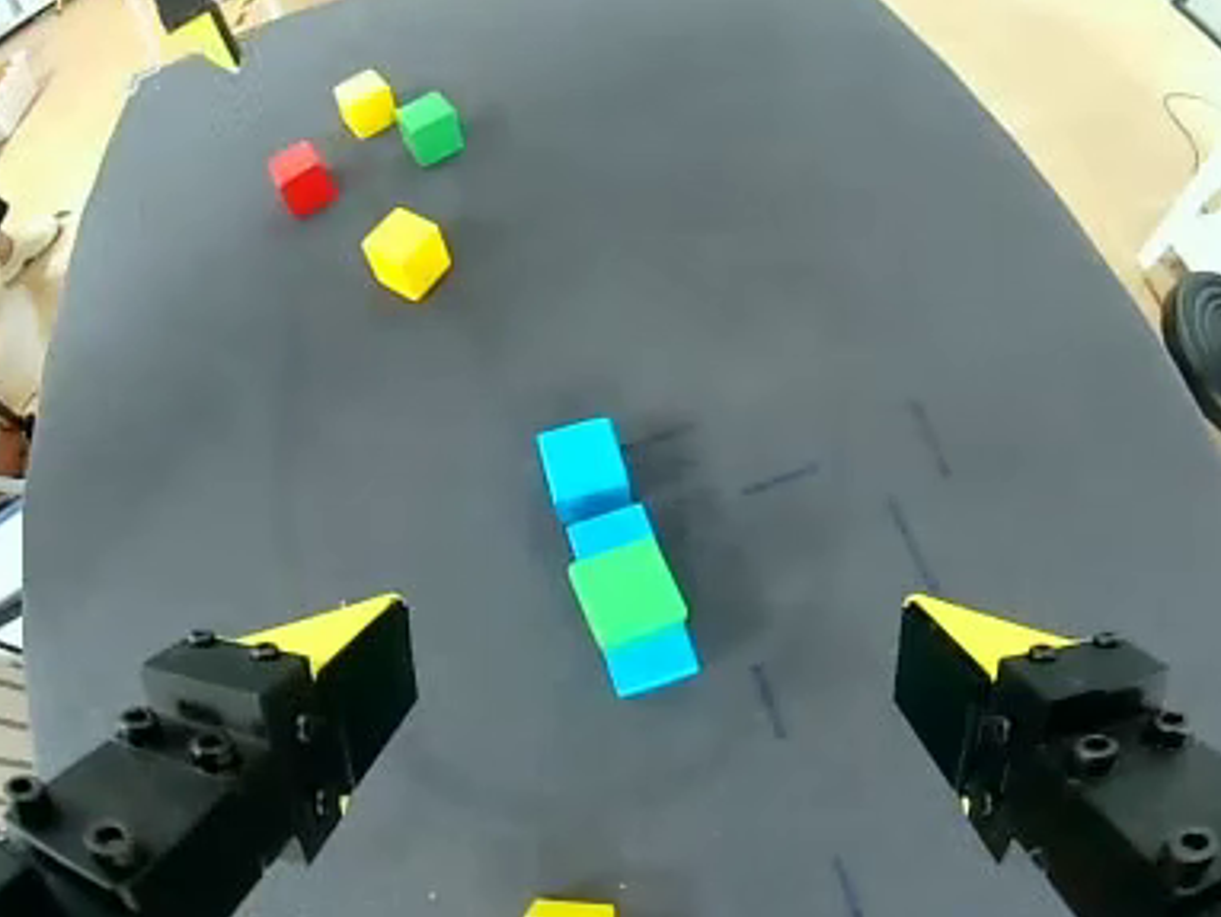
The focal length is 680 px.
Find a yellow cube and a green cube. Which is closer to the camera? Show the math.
Yellow cube: at (407, 250), depth ~ 30.9 cm
Green cube: at (628, 592), depth ~ 20.4 cm
Comparison: 20.4 < 30.9
Answer: green cube
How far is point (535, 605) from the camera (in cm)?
25.7
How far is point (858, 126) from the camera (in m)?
0.408
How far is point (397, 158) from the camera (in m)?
0.385
